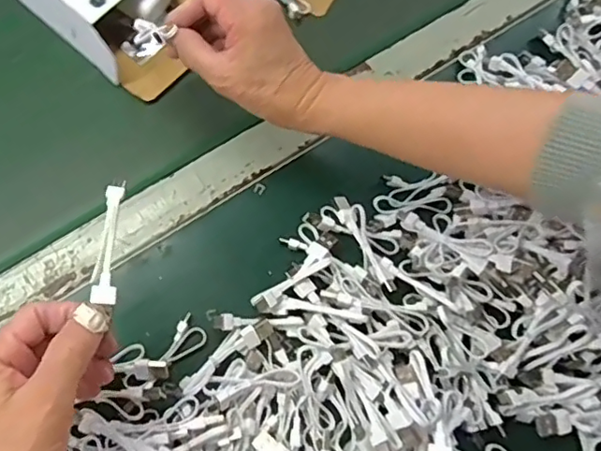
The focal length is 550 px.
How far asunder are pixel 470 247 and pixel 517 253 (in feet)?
0.100

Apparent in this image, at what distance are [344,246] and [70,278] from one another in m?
0.208

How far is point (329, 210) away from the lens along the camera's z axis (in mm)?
444

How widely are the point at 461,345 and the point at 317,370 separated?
0.329 ft

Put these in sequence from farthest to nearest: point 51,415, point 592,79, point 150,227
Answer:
point 592,79
point 150,227
point 51,415

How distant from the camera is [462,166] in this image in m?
0.367

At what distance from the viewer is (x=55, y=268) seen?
1.286 ft

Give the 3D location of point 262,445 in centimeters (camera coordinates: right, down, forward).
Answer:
(-2.7, 13.8, 36.3)

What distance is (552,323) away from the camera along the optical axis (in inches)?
15.99

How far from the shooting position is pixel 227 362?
38.3cm

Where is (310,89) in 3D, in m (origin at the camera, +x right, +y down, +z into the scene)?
(0.004, -0.093, 0.376)

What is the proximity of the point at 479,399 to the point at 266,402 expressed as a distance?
0.472 feet

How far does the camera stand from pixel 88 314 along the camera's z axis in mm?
282

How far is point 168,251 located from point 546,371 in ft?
0.891

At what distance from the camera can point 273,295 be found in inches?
15.36

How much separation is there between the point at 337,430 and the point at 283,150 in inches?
8.36

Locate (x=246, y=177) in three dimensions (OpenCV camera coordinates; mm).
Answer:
(-46, -40, 445)

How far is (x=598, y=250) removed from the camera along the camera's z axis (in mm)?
325

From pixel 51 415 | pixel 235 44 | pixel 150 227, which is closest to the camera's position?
pixel 51 415

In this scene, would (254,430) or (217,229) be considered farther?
(217,229)

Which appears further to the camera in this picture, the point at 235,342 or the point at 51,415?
the point at 235,342

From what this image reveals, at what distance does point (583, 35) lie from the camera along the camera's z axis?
52.1cm

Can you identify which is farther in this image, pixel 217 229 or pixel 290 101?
pixel 217 229
